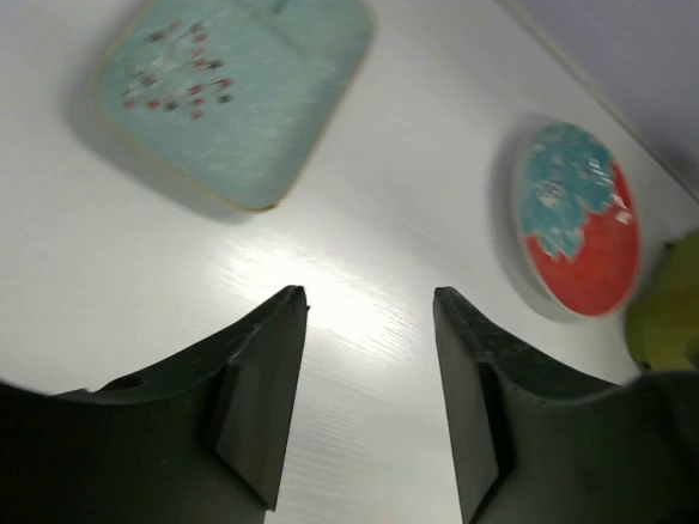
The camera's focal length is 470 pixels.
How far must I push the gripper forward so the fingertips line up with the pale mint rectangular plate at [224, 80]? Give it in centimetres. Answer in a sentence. Measured along the approach axis, the fingertips are short of the pale mint rectangular plate at [224, 80] by 20.9 cm.
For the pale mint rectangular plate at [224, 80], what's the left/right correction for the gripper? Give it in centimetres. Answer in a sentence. The lateral move that lines the hand up with the pale mint rectangular plate at [224, 80] is 10.5 cm left.
